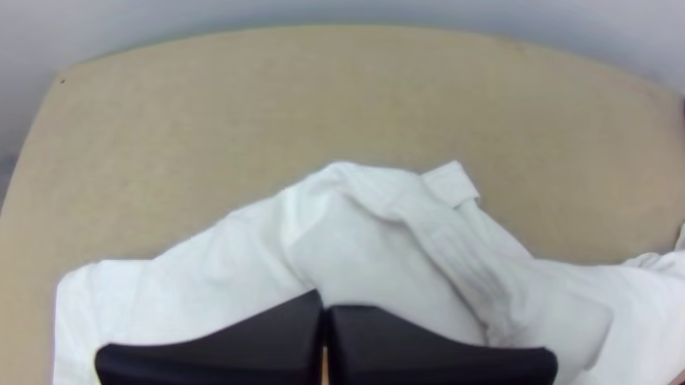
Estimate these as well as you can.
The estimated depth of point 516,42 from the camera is 14.4 in.
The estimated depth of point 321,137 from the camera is 10.7 in.
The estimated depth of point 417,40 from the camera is 13.5 in.
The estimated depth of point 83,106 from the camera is 11.3 in.
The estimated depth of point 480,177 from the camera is 10.4 in.
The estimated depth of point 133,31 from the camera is 12.4 in.
